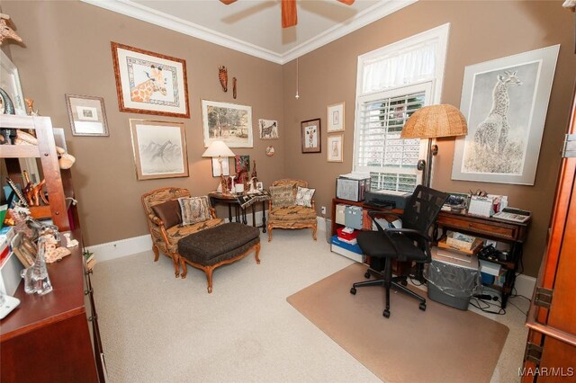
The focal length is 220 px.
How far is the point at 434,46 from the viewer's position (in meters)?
2.55

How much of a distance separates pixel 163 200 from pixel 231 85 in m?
2.19

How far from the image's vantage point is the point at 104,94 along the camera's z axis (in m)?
2.78

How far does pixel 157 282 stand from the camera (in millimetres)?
2479

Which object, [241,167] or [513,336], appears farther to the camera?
[241,167]

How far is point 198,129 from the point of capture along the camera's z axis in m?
3.55

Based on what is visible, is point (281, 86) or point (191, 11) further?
point (281, 86)

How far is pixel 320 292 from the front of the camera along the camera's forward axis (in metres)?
2.29

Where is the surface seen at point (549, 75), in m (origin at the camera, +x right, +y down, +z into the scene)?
(2.23, -0.99, 1.90)

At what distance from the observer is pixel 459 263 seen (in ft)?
6.60

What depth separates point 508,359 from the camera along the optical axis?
1548mm

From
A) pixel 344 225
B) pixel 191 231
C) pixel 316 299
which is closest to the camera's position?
pixel 316 299

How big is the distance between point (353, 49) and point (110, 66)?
10.7ft

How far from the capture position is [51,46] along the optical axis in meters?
2.45

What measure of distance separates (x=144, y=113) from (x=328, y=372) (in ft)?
11.7

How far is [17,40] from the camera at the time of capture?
210 cm

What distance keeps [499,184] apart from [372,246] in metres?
1.46

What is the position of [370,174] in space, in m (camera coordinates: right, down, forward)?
(1.21, -0.25, 3.29)

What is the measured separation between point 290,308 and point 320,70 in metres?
3.60

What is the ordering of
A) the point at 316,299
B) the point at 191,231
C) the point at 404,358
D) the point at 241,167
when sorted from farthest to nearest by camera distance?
the point at 241,167, the point at 191,231, the point at 316,299, the point at 404,358

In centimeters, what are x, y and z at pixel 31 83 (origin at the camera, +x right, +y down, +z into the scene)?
(-274, -116, 238)

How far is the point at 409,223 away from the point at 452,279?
59cm
